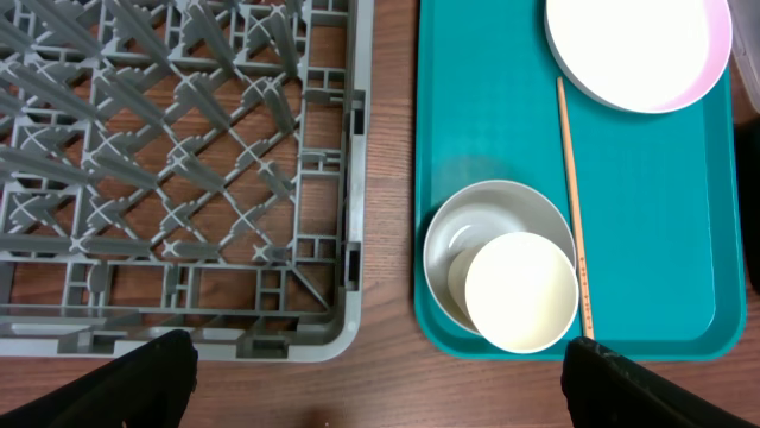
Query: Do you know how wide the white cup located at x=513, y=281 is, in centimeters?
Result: About 7.6 centimeters
